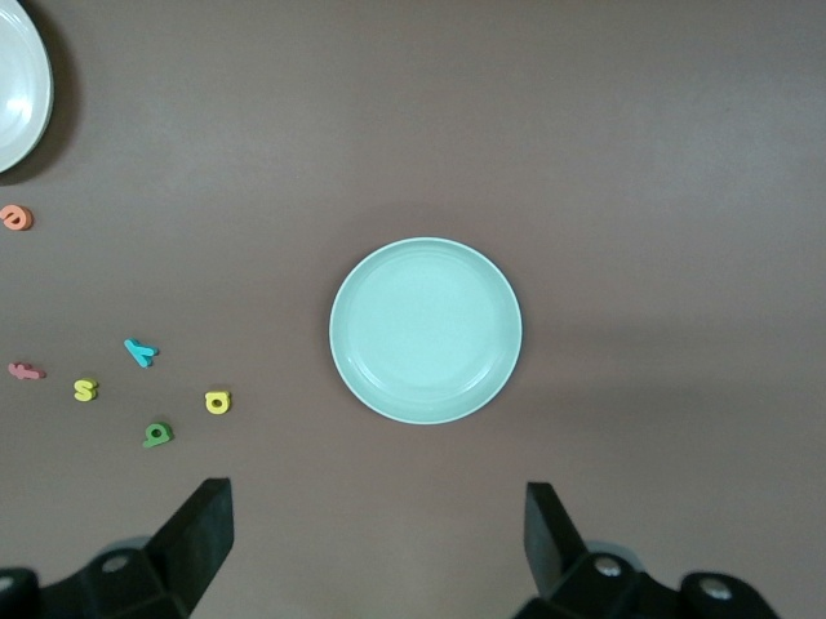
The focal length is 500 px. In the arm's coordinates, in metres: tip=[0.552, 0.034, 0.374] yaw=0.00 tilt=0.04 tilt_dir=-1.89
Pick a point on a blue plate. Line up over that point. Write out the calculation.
Blue plate: pixel (426, 319)
Going straight down, the gripper lands at: (407, 313)
Offset right in the picture ≈ 0.020 m
Offset up in the picture ≈ -0.007 m
Picture right, in the arm's axes = (cos(yaw), sin(yaw)) = (cos(0.00), sin(0.00)) = (1.000, 0.000)
Picture up, in the arm's axes = (-sin(yaw), cos(yaw)) = (0.000, 1.000)
Move = offset right × picture right + offset up × picture up = 0.020 × (1.000, 0.000) + (-0.007) × (0.000, 1.000) = (0.020, -0.007) m
Target = tip + move = (0.552, 0.034) + (0.020, -0.007) = (0.572, 0.027) m
Distance to move = √(0.020² + (-0.007)²) = 0.021 m
Lined up before moving (within 0.02 m)? 0.021 ≥ 0.02, so no
